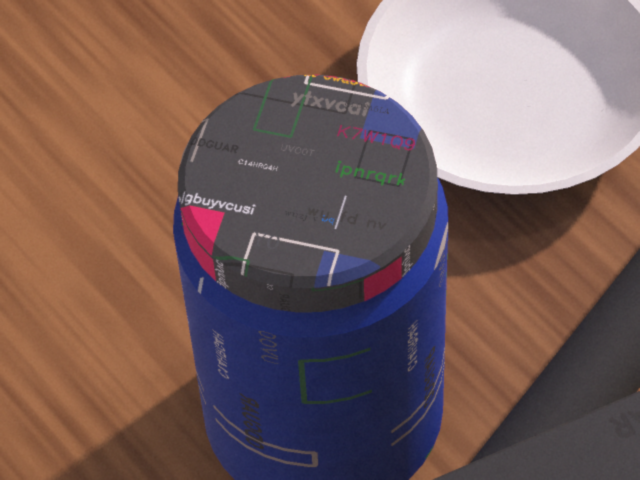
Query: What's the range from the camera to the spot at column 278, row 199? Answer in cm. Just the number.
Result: 51.3
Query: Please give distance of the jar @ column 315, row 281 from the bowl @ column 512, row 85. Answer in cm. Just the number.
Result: 19.5
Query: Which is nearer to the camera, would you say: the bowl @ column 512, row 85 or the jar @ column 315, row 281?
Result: jar
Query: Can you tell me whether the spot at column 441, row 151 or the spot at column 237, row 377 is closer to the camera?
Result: spot at column 237, row 377
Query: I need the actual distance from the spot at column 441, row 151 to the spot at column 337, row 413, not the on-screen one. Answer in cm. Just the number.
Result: 13.8
